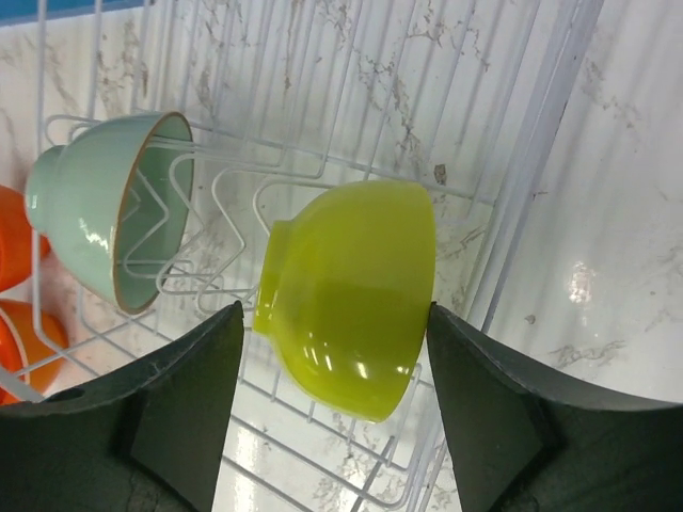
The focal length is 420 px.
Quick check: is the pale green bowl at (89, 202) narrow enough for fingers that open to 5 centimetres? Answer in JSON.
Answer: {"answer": false}
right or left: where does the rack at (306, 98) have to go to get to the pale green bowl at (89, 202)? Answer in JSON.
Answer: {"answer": "left"}
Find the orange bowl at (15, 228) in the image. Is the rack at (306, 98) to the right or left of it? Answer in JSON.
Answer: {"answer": "right"}
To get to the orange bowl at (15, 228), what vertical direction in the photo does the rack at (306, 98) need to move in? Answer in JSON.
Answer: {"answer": "down"}
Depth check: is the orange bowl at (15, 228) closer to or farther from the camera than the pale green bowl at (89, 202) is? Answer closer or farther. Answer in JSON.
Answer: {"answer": "farther"}
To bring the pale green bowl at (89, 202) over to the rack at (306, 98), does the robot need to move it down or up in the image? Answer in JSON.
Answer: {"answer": "up"}
